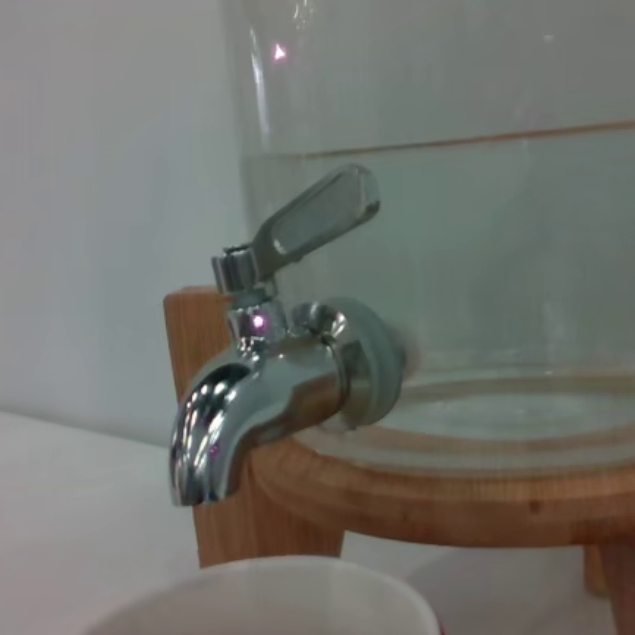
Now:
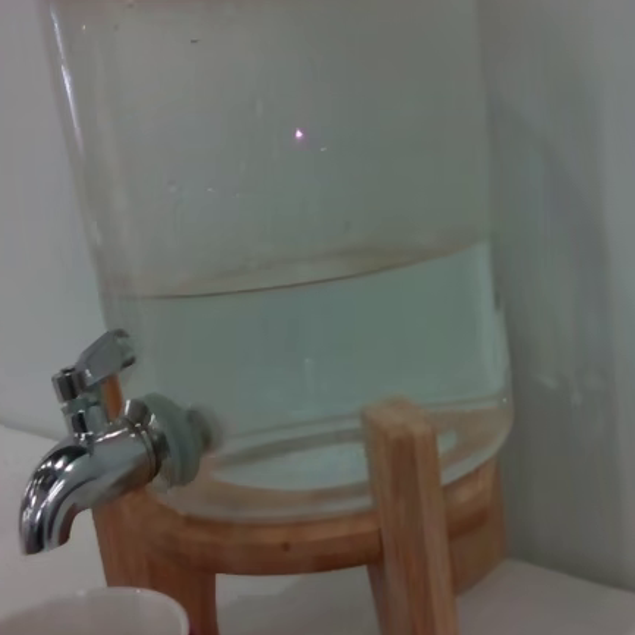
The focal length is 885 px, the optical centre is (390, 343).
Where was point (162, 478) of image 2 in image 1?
[340, 415]
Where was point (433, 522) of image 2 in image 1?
out of view
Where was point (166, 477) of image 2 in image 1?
[348, 412]
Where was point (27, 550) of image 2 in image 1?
[182, 503]
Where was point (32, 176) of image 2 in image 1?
[52, 111]
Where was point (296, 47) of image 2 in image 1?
out of view
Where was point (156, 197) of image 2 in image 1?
[366, 9]
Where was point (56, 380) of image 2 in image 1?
[219, 261]
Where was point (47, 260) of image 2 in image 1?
[63, 210]
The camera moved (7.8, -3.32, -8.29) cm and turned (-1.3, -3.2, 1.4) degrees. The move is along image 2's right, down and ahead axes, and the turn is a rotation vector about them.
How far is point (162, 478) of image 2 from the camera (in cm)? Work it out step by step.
In image 1: (340, 415)
Lens distortion: small
Without the rotation = (340, 415) rotated by (1.3, 3.2, -1.4) degrees = (391, 395)
Parallax in x = 391 − 162 = 229 px
Pixels from centre = 391 − 390 = 1 px
Depth = (focal length × move right − pixels from centre × move ahead) / parallax = (885 × 7.8 − 1 × (-8.29)) / 229 = (6903 − (-8.29)) / 229 = 6911.29 / 229 = 30.2 cm
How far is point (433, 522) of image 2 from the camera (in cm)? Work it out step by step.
In image 1: out of view, so can't triangulate
Estimated depth ≈ 25.9 cm
